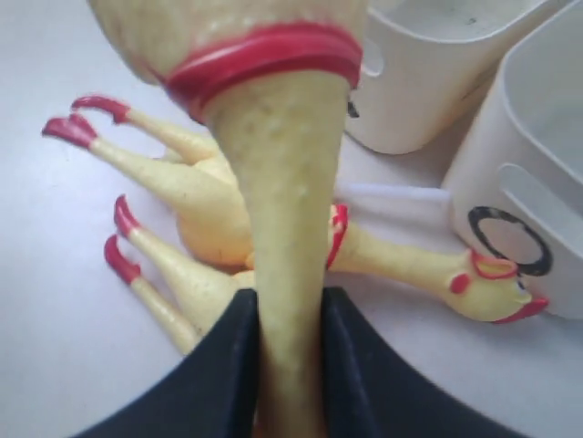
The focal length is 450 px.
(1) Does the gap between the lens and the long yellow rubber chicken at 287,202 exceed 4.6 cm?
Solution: Yes
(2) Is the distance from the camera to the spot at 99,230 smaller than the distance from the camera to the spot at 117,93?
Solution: Yes
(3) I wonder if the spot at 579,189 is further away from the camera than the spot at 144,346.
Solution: No
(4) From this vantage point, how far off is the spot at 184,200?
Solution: 29.8 cm
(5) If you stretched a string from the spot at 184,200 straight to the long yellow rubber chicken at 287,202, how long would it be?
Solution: 20.7 cm
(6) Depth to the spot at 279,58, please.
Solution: 9.7 cm
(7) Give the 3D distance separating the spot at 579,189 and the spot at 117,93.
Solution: 40.6 cm
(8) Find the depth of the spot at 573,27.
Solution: 32.0 cm
